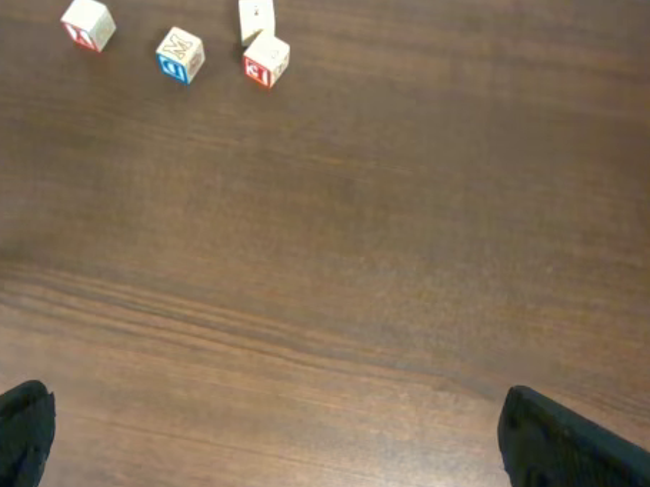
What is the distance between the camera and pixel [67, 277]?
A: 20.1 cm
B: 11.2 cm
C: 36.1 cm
C
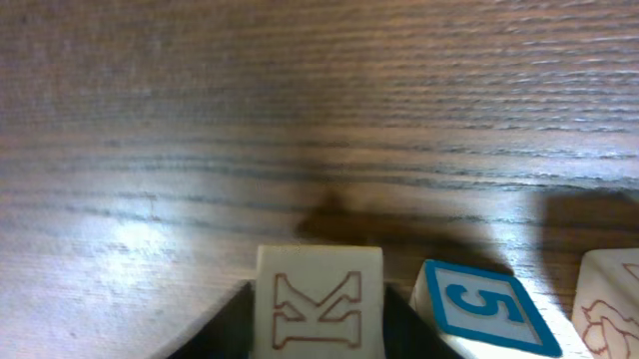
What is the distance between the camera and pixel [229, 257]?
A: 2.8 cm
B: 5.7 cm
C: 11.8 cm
C
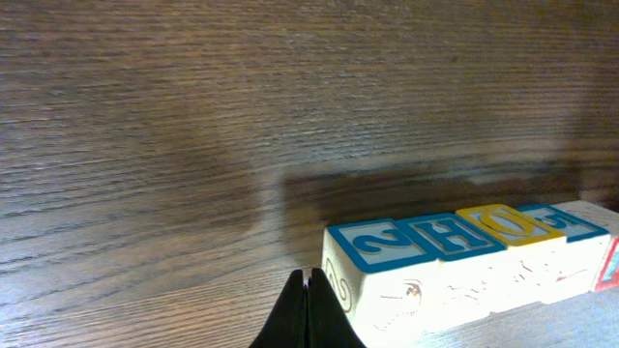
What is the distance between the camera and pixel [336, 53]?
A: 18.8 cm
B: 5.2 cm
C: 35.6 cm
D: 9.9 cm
D
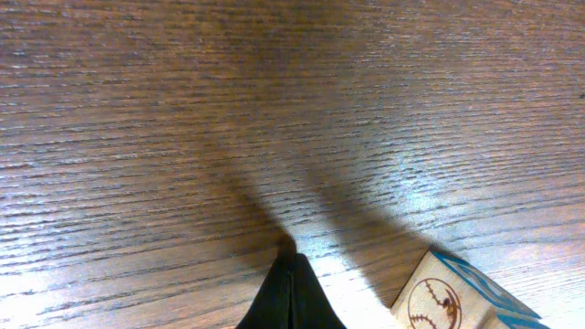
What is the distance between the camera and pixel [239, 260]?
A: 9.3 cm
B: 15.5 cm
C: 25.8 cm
A
